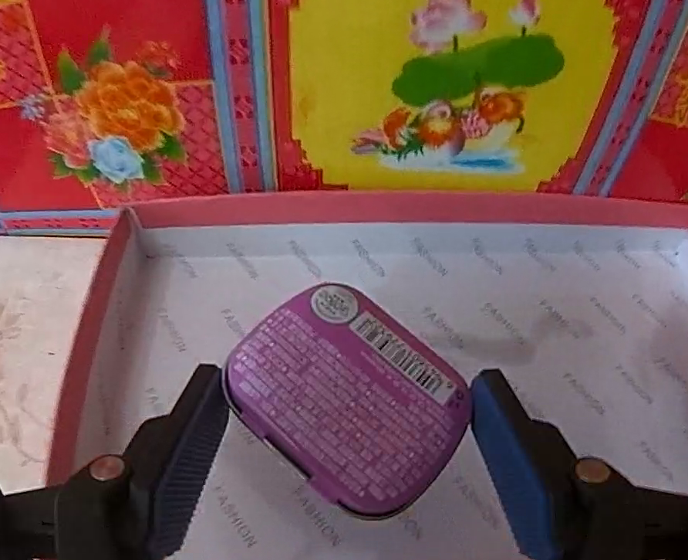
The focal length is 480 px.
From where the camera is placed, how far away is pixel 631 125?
0.508ft

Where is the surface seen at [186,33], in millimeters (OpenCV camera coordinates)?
(-51, -77, 129)

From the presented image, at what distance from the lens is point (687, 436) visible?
15.1cm

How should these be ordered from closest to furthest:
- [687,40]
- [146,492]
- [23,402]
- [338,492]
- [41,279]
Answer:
[146,492] < [338,492] < [687,40] < [23,402] < [41,279]

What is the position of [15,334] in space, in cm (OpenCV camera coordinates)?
(-14.2, 2.6, 16.7)

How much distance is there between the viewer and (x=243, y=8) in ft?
0.408

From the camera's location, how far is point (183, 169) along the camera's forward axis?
176mm

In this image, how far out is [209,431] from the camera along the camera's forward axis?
0.101m

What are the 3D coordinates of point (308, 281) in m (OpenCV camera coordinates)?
(-0.014, 0.001, 0.191)

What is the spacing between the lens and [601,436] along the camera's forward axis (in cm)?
15.4

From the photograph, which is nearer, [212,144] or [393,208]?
[212,144]

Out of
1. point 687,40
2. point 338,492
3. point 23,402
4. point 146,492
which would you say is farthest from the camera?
point 23,402

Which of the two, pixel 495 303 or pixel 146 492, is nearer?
pixel 146 492

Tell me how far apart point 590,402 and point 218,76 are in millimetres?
181

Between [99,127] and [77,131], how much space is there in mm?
11

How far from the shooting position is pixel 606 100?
0.147 metres

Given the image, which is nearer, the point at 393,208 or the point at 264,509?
the point at 264,509

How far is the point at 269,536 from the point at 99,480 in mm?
79

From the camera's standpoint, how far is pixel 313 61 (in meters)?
0.140

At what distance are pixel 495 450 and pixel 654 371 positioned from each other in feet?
0.411

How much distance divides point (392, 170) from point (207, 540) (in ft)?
0.486

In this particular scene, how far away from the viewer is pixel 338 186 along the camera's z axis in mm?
185

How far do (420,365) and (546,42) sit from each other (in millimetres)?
111
